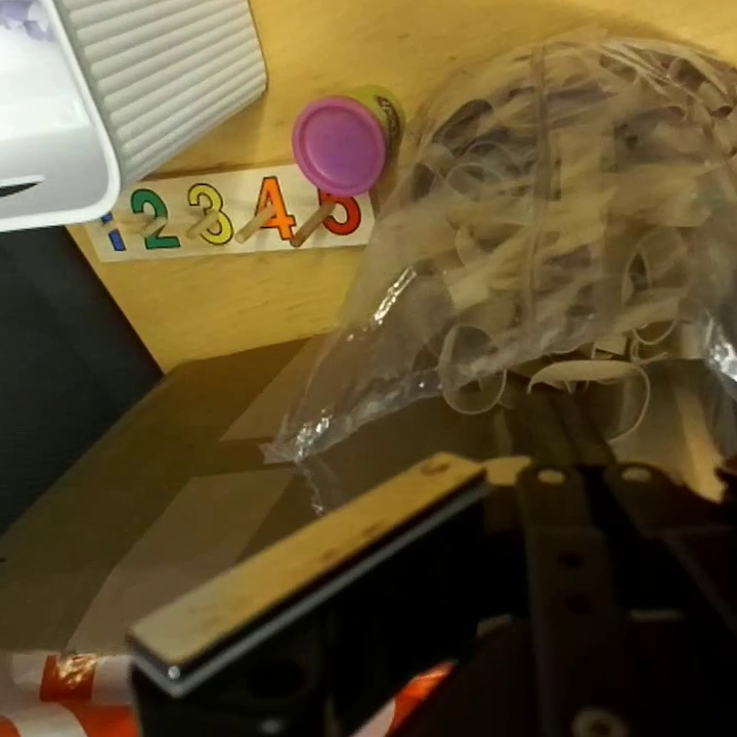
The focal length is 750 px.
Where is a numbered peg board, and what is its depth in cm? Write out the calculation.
Pixel: (219, 198)
Opposite edges: (225, 172), (231, 253)
Apparent size = sqrt((231 - 225)^2 + (253 - 172)^2) = 81 px
True size: about 5.4 cm
Distance from the camera = focal length * true size / apparent size = 750 * 5.4 / 81 = 50.0 cm
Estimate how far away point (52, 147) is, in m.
0.493
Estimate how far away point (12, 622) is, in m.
0.346
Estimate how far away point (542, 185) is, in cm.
27.2
